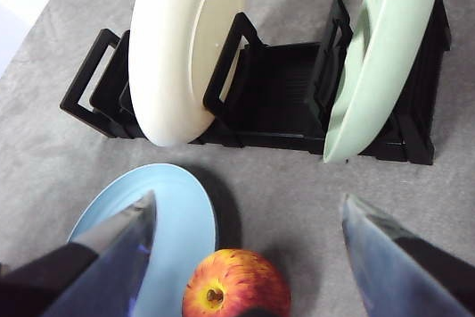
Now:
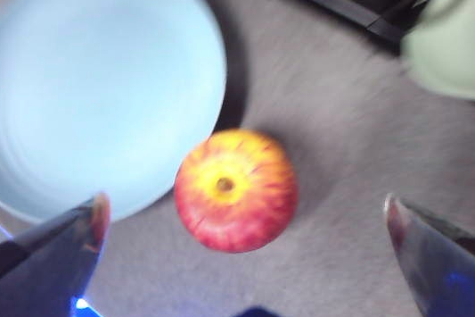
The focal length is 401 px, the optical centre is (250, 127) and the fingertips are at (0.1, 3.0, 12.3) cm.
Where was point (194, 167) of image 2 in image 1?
[190, 290]
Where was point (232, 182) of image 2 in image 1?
[215, 290]
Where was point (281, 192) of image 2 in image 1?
[250, 285]
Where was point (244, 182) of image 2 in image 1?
[222, 287]
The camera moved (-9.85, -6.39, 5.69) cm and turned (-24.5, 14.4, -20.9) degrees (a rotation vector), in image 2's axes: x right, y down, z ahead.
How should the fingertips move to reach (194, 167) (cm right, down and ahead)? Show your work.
Same point in image 1: (190, 290)
Lens distortion: small
Without the rotation = (190, 290) rotated by (24.5, -14.4, 20.9) degrees = (63, 68)
Shift in x = 63 - 194 = -131 px
Pixels from centre = 63 - 250 = -187 px
Depth = (focal length * move right - pixels from centre * move ahead) / shift = (401 * (-9.85) - (-187) * 5.69) / (-131) = (-3949.85 - (-1064.03)) / (-131) = -2885.82 / (-131) = 22.0 cm
Right of the camera = (x - centre x) * depth / focal length = (194 - 250) * 22.0 / 401 = -3.1 cm
Down from the camera = (y - centre y) * depth / focal length = (167 - 127) * 22.0 / 401 = 2.2 cm
From the fingertips = (right, down, depth) - fingertips = (-3.1, 2.2, 22.0) - (0.1, 3.0, 12.3) = (-3.2, -0.8, 9.7) cm
Between the fingers? no
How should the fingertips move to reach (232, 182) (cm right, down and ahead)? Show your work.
Same point in image 1: (215, 290)
Lens distortion: small
Without the rotation = (215, 290) rotated by (24.5, -14.4, 20.9) degrees = (90, 76)
Shift in x = 90 - 232 = -142 px
Pixels from centre = 90 - 250 = -160 px
Depth = (focal length * move right - pixels from centre * move ahead) / shift = (401 * (-9.85) - (-160) * 5.69) / (-142) = (-3949.85 - (-910.4)) / (-142) = -3039.45 / (-142) = 21.4 cm
Right of the camera = (x - centre x) * depth / focal length = (232 - 250) * 21.4 / 401 = -1.0 cm
Down from the camera = (y - centre y) * depth / focal length = (182 - 127) * 21.4 / 401 = 2.9 cm
From the fingertips = (right, down, depth) - fingertips = (-1.0, 2.9, 21.4) - (0.1, 3.0, 12.3) = (-1.1, -0.1, 9.1) cm
Between the fingers? no
